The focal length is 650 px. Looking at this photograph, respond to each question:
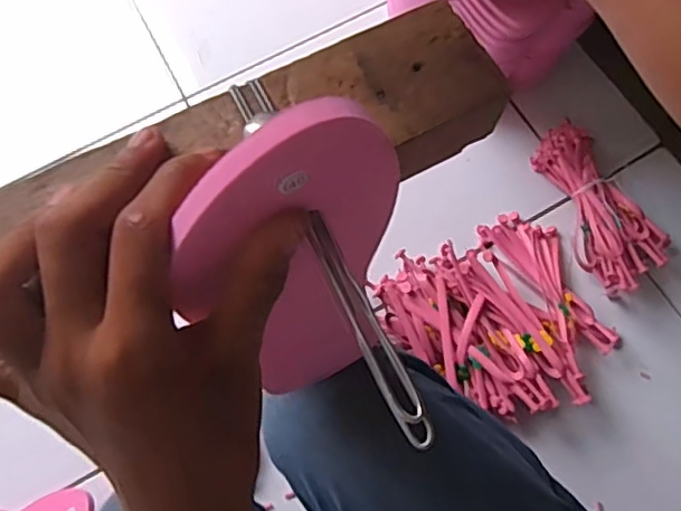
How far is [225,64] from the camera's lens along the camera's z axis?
92.2cm

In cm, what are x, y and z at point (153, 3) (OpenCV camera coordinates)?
(-28.9, -39.0, 95.4)

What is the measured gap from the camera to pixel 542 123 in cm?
84.7

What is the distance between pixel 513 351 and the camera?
2.375ft

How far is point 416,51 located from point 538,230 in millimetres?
587

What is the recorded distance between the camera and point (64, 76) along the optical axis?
0.934 m

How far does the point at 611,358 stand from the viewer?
76.7 cm

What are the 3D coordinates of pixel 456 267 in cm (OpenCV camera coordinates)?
(13.4, 1.0, 75.6)

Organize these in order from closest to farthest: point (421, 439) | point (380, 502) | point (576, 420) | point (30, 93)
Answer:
point (421, 439)
point (380, 502)
point (576, 420)
point (30, 93)

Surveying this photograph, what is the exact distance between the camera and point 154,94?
2.989 ft

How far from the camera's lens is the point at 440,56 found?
26.1cm

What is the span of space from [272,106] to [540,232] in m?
0.618

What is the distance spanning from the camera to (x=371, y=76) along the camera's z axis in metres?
0.259

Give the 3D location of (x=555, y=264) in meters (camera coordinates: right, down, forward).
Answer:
(0.259, 0.006, 0.790)

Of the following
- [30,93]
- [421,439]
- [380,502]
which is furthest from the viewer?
[30,93]

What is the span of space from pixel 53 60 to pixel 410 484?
82.6cm

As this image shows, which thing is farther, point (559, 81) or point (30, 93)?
point (30, 93)

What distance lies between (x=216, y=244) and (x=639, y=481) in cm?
66.2

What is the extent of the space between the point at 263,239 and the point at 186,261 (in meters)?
0.027

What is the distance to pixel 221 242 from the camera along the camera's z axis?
219mm

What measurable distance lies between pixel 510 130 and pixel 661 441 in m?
0.404

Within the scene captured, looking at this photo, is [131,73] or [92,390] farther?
[131,73]

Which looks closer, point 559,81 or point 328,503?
point 328,503
